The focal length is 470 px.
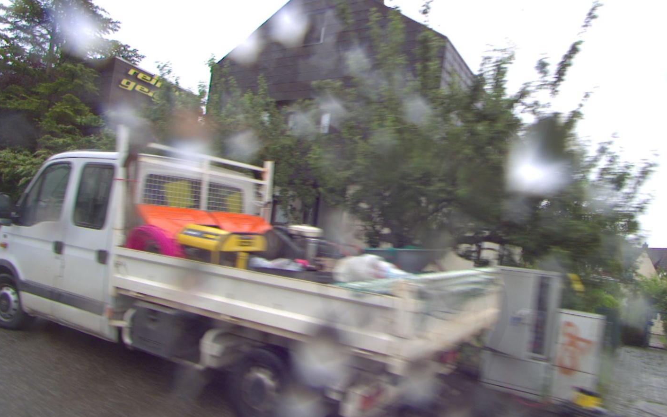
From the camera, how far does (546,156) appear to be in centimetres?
646

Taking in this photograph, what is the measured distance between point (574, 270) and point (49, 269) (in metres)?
5.97

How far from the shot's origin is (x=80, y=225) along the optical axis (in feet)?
17.3

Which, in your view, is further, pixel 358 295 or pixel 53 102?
pixel 53 102

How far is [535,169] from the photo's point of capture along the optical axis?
5384 millimetres

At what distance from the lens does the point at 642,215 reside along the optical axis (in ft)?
17.2

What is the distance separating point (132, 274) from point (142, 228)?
42 cm

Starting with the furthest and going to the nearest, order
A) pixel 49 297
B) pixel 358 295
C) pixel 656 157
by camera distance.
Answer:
pixel 49 297 → pixel 656 157 → pixel 358 295

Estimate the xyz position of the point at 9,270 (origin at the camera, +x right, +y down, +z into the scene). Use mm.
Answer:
(-3951, 758, 6146)

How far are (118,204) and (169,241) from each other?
0.72 meters

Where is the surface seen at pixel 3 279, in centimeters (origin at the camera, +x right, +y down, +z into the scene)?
(-385, 82, 587)

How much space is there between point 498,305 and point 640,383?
17.7ft

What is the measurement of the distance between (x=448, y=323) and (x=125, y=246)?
10.4ft

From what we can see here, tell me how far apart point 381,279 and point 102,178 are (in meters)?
3.04

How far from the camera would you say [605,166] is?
6.49 m

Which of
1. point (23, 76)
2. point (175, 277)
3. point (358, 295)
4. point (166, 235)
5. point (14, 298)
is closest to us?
point (358, 295)

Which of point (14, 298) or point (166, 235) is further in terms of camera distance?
point (14, 298)

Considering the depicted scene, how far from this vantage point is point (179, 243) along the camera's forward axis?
14.8 ft

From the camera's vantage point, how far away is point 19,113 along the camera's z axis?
2093cm

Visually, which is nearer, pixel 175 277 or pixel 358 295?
pixel 358 295

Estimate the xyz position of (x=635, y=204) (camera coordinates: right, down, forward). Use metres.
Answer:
(3.67, -0.05, 5.34)

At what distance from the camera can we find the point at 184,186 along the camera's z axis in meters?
5.21

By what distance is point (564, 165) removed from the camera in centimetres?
591
